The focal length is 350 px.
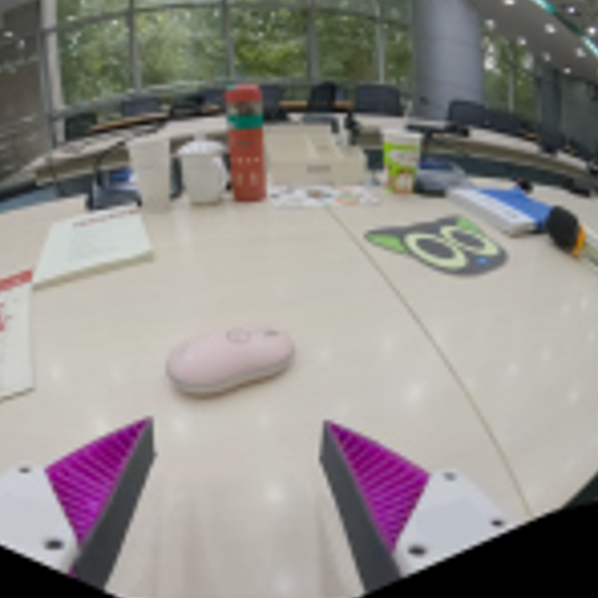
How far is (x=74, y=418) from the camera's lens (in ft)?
0.752

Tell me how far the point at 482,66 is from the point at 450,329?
473.6cm

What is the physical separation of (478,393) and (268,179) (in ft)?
2.109

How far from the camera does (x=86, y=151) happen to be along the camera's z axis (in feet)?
4.818

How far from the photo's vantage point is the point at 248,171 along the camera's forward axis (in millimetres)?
607

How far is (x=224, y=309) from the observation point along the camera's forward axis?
0.362 m

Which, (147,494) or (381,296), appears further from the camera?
(381,296)

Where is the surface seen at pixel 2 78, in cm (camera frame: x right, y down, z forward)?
(-411.3, -328.3, 290.0)

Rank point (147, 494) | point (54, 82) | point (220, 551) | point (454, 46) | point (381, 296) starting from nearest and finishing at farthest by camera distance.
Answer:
1. point (220, 551)
2. point (147, 494)
3. point (381, 296)
4. point (454, 46)
5. point (54, 82)

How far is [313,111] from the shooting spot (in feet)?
9.295

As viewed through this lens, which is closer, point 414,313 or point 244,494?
point 244,494

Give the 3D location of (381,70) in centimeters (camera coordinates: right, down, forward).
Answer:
(159.9, -385.8, 503.3)

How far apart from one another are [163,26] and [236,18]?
3.573 feet

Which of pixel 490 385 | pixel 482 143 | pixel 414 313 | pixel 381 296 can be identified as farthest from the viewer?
pixel 482 143

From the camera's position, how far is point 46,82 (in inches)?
130.54

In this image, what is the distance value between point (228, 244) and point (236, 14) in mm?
5428

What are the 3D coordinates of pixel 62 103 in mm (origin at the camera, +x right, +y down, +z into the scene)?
(-3345, -2947, 3735)

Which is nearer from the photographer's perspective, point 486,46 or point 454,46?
point 454,46

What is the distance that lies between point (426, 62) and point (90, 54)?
15.156ft

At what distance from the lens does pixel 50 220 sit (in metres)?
0.603

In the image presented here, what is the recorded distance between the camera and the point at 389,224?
56.8 centimetres

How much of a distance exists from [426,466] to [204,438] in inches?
6.30

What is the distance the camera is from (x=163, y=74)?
4123 mm
